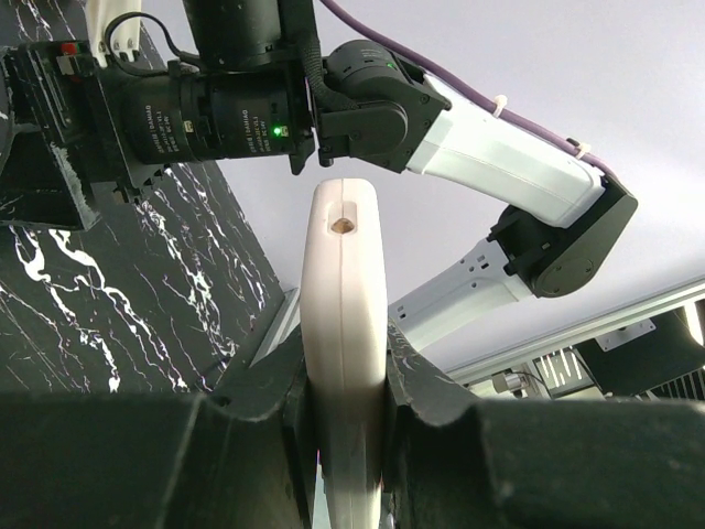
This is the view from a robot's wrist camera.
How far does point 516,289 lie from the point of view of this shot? 43.0 cm
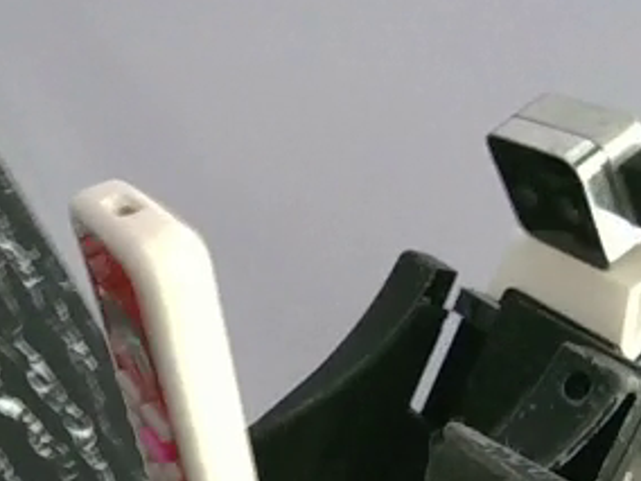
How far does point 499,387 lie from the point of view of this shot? 27.2 cm
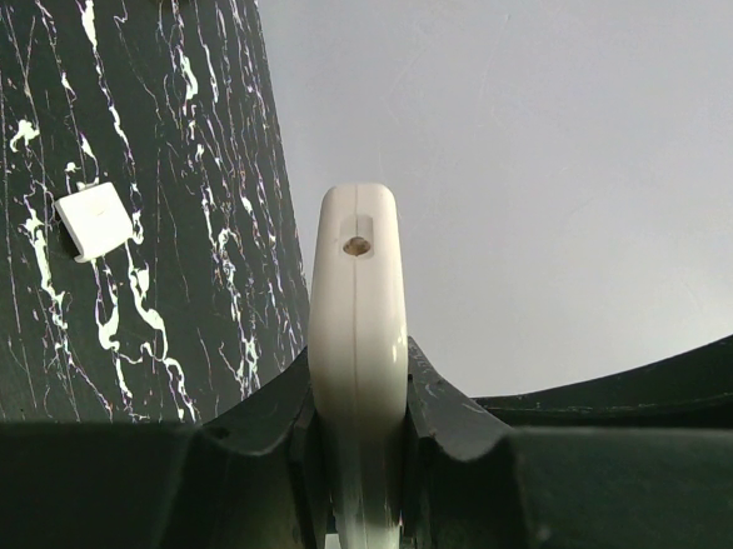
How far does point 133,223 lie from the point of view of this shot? 31.1 cm
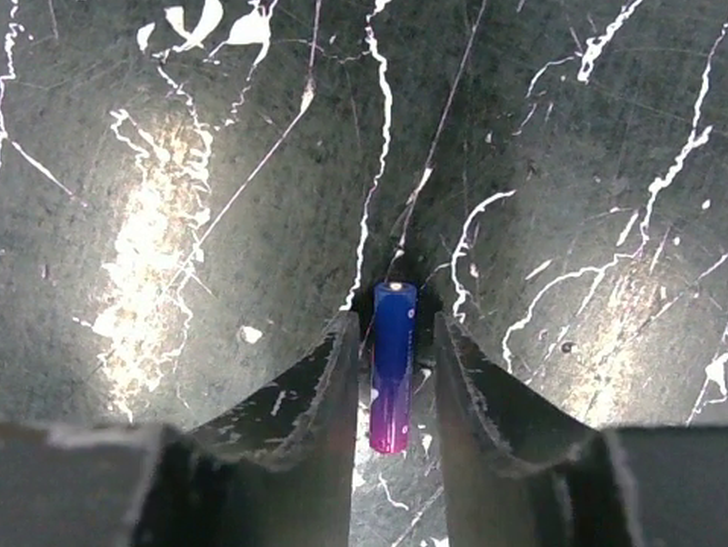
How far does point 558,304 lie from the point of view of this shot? 15.0 cm
